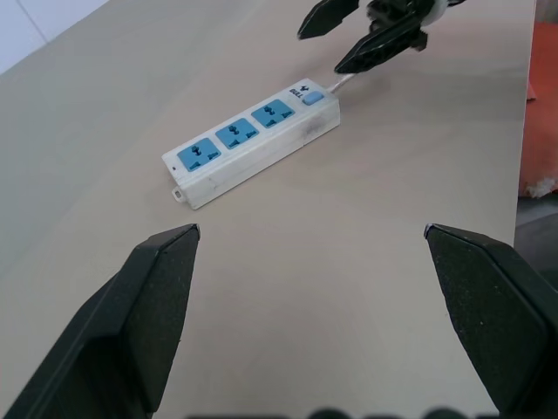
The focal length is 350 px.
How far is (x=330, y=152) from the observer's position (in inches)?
13.09

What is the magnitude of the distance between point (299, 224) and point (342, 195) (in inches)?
1.80

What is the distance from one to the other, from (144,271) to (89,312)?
0.039 ft

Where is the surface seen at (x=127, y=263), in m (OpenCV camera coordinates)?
(-0.032, 0.011, 0.071)

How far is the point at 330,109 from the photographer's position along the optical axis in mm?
337

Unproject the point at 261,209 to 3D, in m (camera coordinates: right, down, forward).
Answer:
(-0.017, 0.000, 0.303)

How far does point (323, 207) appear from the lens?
292mm

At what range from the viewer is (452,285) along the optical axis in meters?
0.088

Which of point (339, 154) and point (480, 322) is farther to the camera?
point (339, 154)

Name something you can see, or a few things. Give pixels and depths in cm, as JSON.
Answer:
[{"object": "strip", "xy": [254, 144], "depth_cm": 31.5}]

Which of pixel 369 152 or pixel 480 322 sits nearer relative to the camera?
pixel 480 322

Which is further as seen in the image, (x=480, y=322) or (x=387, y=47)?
(x=387, y=47)

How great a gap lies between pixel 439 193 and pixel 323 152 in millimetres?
113

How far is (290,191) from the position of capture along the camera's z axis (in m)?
0.311

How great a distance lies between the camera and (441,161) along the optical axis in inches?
11.90

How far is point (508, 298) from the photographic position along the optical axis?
6.6 cm

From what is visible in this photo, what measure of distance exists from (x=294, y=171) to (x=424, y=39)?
0.163 meters

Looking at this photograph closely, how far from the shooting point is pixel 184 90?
450 millimetres
